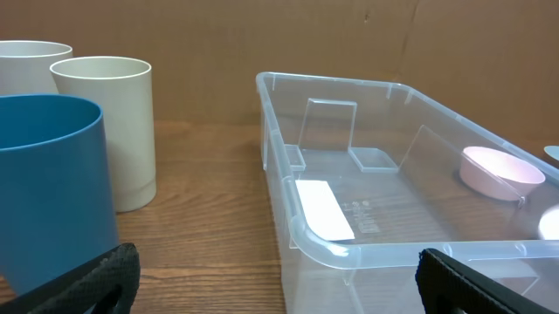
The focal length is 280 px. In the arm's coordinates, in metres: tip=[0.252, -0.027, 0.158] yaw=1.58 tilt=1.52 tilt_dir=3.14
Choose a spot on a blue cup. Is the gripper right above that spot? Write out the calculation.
Blue cup: at (58, 232)
Where the gripper would land: below the image
Gap right in the image: about -0.143 m
Gap up in the image: about 0.078 m
Image right, in the arm's axes = (cos(yaw), sin(yaw)) = (cos(1.58), sin(1.58)) = (-0.009, 1.000)
Image up, in the arm's axes = (-sin(yaw), cos(yaw)) = (-1.000, -0.009)
Move = gap right * image right + gap up * image up = -0.143 * (-0.009, 1.000) + 0.078 * (-1.000, -0.009) = (-0.077, -0.144) m
Goal = tip + move = (0.252, -0.027) + (-0.077, -0.144) = (0.175, -0.171) m
Distance to move = sqrt((-0.077)^2 + (-0.144)^2) = 0.163 m
Lined up (within 0.02 m)? 0.163 >= 0.02, so no
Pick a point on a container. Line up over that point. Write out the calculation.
Container: at (373, 200)
Where the gripper would land: below the image
Gap right in the image: about 0.156 m
Gap up in the image: about 0.261 m
Image right, in the arm's axes = (cos(yaw), sin(yaw)) = (cos(1.58), sin(1.58)) = (-0.009, 1.000)
Image up, in the arm's axes = (-sin(yaw), cos(yaw)) = (-1.000, -0.009)
Move = gap right * image right + gap up * image up = 0.156 * (-0.009, 1.000) + 0.261 * (-1.000, -0.009) = (-0.262, 0.154) m
Goal = tip + move = (0.252, -0.027) + (-0.262, 0.154) = (-0.010, 0.127) m
Distance to move = sqrt((-0.262)^2 + 0.154^2) = 0.304 m
Lined up to begin with (within 0.02 m)? 0.304 >= 0.02, so no
